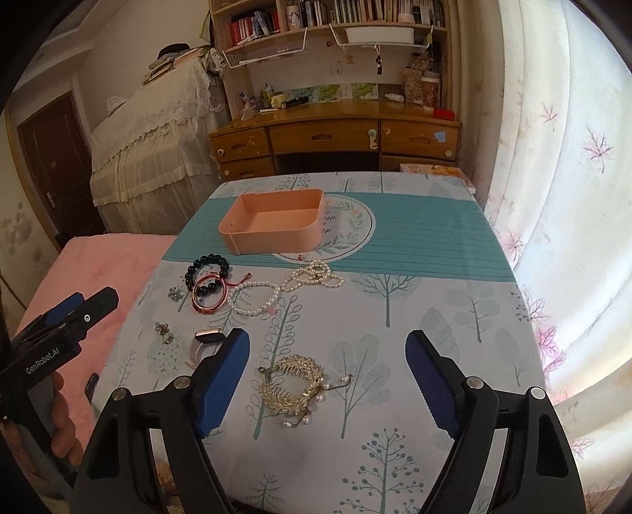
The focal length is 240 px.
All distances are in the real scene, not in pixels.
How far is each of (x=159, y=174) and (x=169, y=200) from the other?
214 mm

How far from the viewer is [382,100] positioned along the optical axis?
1353mm

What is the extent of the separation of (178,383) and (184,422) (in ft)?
0.063

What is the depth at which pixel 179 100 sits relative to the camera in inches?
42.34

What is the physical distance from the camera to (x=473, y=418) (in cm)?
5.5

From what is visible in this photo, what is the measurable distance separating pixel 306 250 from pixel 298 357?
215 mm

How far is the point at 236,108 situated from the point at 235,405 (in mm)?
1755

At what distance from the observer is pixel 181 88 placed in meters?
1.028

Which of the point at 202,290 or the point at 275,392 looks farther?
the point at 202,290

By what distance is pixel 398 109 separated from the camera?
1067 millimetres

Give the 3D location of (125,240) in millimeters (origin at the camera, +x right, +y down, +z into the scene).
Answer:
(-1012, -150, 904)

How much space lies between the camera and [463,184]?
1.952 ft

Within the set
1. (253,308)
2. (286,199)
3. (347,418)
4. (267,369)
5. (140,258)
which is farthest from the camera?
(140,258)

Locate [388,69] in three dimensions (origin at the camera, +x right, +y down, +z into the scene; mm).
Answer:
(416, -1344, 1170)

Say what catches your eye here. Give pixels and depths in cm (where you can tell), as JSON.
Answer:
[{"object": "pearl necklace", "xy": [284, 289]}, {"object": "curtain", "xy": [553, 158]}, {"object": "empty pink box", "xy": [273, 226]}, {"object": "gold hair comb", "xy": [294, 386], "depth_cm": 28.9}, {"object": "table", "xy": [435, 316], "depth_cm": 33.4}]

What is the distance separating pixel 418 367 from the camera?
0.099 metres

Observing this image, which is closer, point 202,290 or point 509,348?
point 509,348

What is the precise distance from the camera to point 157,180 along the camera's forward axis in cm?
134.0
